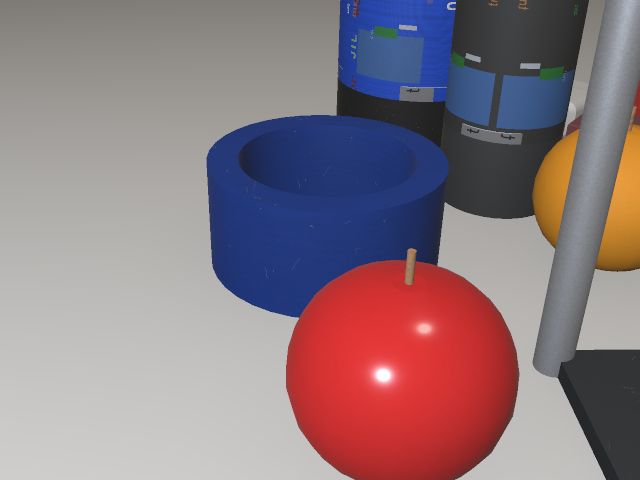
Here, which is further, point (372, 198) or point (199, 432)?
point (372, 198)

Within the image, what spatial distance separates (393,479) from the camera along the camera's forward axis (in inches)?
8.07

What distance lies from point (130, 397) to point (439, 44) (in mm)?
243

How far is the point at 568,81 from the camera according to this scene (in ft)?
1.174

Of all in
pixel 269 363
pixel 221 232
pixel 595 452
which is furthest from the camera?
pixel 221 232

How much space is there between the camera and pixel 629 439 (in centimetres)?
23.9

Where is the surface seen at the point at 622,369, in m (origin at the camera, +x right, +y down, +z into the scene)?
(0.107, 0.046, 0.269)

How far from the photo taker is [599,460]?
0.239m

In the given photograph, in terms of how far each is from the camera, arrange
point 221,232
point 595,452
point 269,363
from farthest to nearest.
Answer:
point 221,232
point 269,363
point 595,452

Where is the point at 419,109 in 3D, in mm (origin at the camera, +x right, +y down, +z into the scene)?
(54, -71, 415)

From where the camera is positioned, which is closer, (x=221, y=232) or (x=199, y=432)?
(x=199, y=432)

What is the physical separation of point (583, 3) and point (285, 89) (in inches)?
9.95

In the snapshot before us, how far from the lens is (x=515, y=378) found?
212 mm

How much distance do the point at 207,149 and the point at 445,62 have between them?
147mm

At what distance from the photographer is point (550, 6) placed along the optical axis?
0.331 m

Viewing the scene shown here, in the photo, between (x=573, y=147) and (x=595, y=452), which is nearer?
(x=595, y=452)

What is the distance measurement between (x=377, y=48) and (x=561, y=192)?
0.139m

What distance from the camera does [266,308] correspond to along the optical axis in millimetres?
308

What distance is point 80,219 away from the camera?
37.2 cm

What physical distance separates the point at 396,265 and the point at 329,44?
468mm

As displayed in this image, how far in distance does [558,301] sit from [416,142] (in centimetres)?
10.9

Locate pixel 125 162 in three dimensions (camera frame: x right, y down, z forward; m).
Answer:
(-0.110, -0.044, 0.432)

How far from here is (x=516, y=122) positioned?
1.172ft
